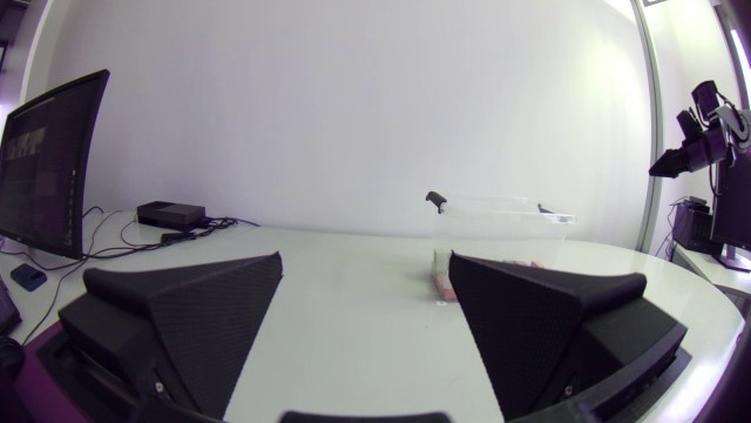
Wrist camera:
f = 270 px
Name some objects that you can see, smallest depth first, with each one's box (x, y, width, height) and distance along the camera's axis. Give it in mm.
- clear plastic bin: [426, 192, 150, 109], 396 mm
- black power adapter box: [137, 201, 68, 30], 649 mm

